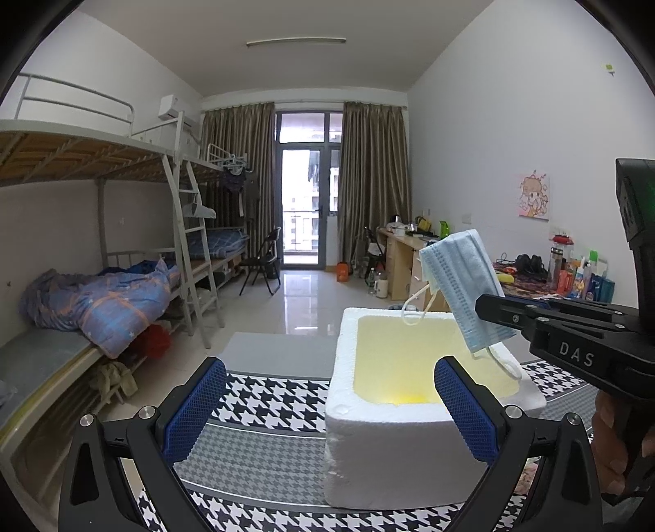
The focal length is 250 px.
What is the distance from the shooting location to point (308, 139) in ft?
11.66

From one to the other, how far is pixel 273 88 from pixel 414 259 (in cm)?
359.1

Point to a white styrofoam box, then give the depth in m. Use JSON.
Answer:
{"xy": [381, 446], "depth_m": 0.146}

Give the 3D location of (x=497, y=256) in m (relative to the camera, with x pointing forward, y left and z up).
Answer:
(1.678, -1.339, 0.229)

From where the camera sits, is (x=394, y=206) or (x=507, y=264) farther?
(x=394, y=206)

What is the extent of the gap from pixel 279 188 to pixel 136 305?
3.15m

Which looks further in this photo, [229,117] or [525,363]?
[229,117]

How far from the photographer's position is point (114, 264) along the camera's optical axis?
5.857 ft

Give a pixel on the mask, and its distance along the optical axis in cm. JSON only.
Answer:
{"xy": [465, 293], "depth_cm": 17.1}

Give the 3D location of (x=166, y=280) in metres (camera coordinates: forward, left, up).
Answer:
(1.302, 0.989, 0.025)

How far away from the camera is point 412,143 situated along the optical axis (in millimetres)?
3321

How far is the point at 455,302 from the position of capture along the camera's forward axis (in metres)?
0.18

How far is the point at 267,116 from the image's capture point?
3.23m

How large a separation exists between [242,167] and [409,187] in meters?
2.49

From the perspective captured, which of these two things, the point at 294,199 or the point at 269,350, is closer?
the point at 269,350

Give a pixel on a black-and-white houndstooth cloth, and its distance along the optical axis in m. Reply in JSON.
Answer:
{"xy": [262, 405], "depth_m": 0.344}

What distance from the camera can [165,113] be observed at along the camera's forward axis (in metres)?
2.09

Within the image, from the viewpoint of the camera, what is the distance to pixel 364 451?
14.9 cm

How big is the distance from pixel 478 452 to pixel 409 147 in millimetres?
4247

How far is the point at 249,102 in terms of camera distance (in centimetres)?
315.4
